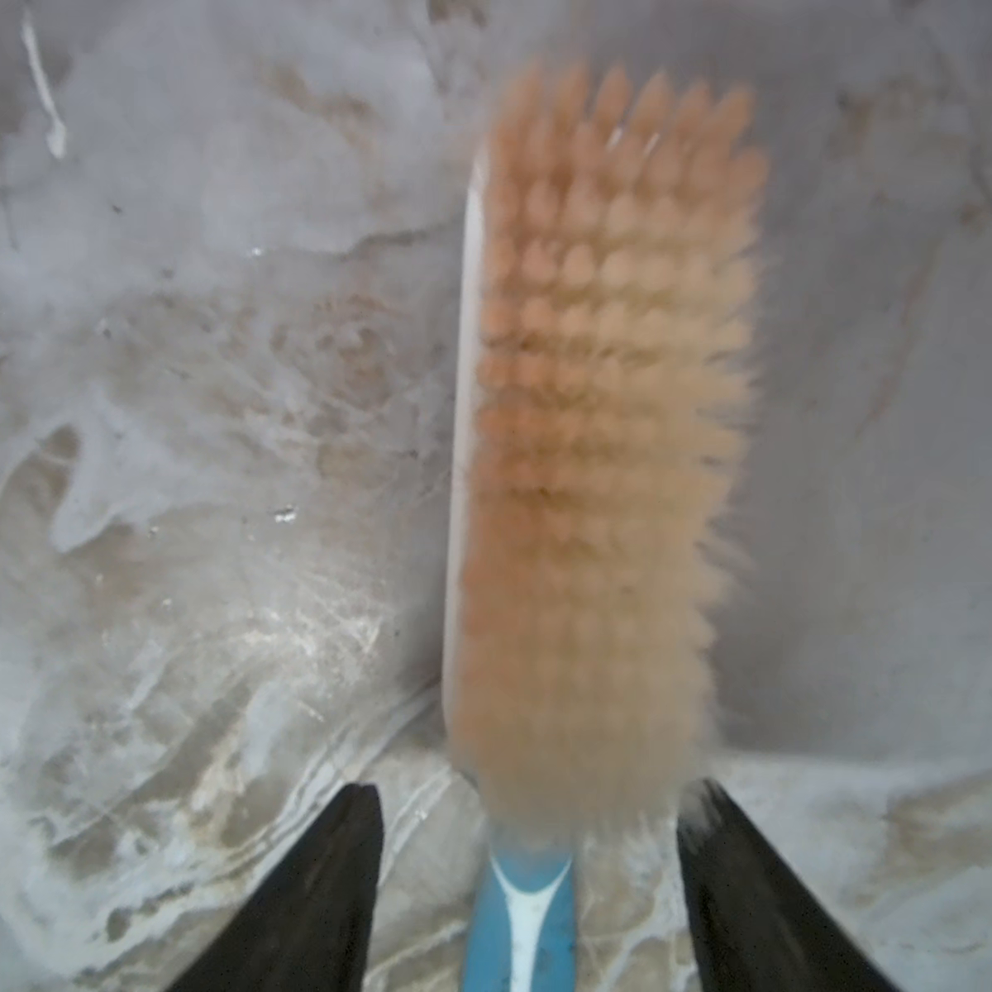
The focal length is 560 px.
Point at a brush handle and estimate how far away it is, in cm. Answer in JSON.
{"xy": [524, 914], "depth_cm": 11.3}
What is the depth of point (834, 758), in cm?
10.9
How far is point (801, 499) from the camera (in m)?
0.096
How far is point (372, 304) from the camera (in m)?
0.088
